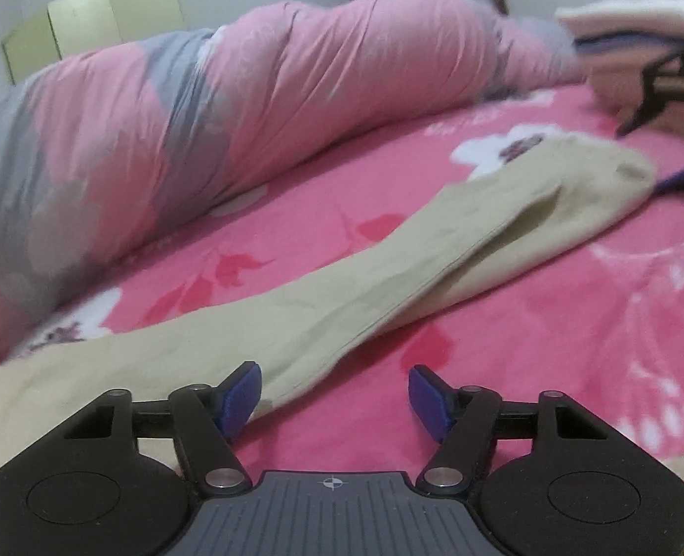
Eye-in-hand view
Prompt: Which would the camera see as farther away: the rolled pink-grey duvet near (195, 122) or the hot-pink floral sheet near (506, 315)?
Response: Probably the rolled pink-grey duvet.

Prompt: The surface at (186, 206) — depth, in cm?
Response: Depth: 45.6 centimetres.

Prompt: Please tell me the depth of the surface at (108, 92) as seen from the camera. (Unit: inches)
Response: Somewhere near 13.2 inches.

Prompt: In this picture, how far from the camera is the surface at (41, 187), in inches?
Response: Around 11.9 inches.

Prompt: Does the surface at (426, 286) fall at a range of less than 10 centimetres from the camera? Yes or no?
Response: No.

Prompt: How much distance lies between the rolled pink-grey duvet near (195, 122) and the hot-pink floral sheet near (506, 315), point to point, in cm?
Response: Somewhere around 38.8 centimetres.

